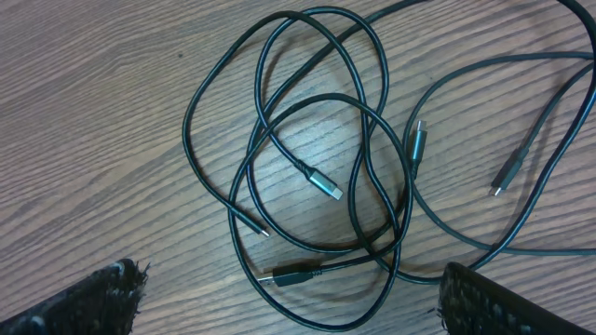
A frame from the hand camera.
Measured left/right from the fingertips, the small plug located at <509, 168> sits 0.155 m right.
Moving straight along its axis, the tool tip reaches the level of the small plug located at <509, 168> after 0.126 m.
